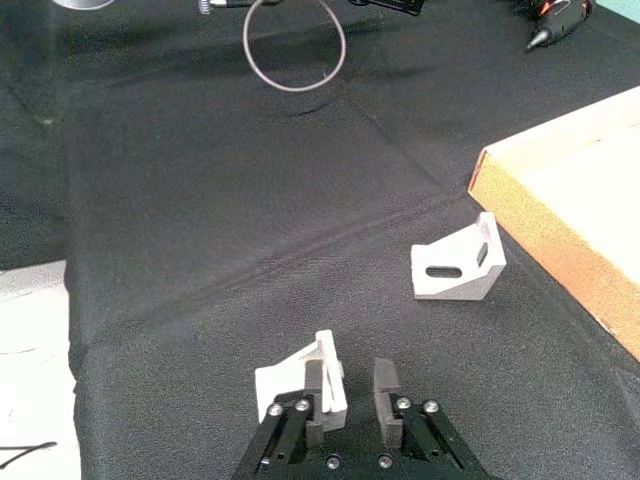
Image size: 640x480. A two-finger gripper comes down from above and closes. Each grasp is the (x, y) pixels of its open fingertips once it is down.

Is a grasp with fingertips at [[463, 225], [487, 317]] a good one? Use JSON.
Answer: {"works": true}

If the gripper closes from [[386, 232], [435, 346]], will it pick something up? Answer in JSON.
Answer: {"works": false, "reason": "slips"}

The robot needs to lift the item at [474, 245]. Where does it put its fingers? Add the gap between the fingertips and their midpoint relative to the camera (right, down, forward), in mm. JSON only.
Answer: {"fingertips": [[453, 221], [467, 320]], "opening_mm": 69, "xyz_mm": [83, 15, 231]}

